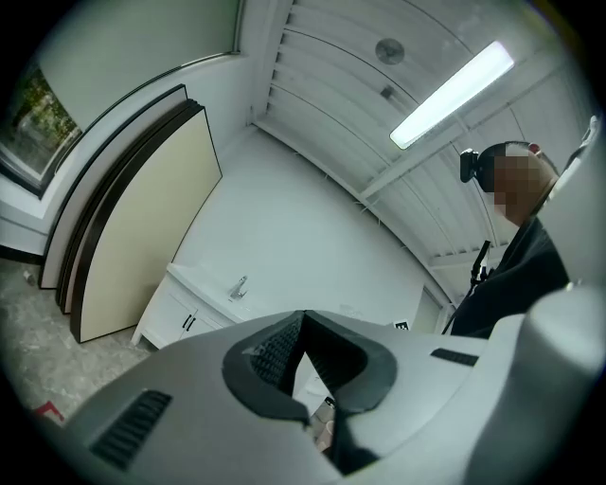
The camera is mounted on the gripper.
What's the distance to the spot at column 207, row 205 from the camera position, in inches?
About 57.5in
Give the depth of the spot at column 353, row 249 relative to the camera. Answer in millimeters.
About 1957mm
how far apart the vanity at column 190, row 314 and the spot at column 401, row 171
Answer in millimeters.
About 2361mm
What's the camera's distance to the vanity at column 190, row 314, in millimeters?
About 823mm
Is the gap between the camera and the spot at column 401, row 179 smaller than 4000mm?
Yes
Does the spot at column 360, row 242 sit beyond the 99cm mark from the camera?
Yes
